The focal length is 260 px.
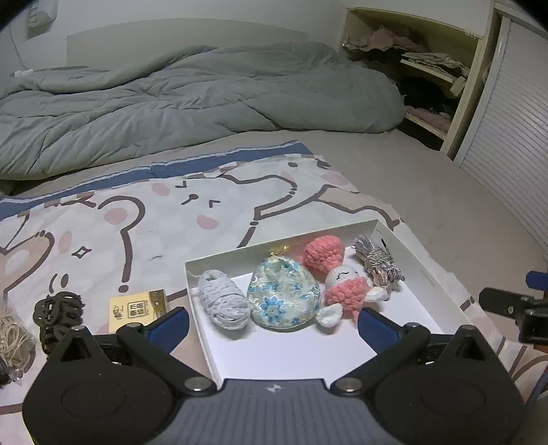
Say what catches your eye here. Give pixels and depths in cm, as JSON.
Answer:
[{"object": "shallow white cardboard box", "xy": [425, 273], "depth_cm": 33.4}]

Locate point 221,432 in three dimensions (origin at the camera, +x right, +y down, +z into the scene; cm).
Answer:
(-1.1, 3.9, 4.4)

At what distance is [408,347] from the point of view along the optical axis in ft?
0.246

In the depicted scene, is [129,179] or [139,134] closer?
[129,179]

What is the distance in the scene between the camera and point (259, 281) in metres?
0.308

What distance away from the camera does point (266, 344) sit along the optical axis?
0.279 metres

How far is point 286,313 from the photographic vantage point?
28.6 cm

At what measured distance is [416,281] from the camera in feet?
1.146

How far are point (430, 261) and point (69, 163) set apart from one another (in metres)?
0.839

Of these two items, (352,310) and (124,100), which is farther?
(124,100)

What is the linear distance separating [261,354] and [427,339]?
0.220 m

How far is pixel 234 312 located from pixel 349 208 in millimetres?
323

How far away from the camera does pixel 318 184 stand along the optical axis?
1.724ft

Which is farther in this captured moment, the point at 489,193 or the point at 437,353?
the point at 489,193

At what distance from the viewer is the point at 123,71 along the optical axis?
2.077 feet

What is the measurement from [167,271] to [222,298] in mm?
115

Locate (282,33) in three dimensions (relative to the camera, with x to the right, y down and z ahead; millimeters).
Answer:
(43, -1083, 935)

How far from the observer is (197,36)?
2.557ft
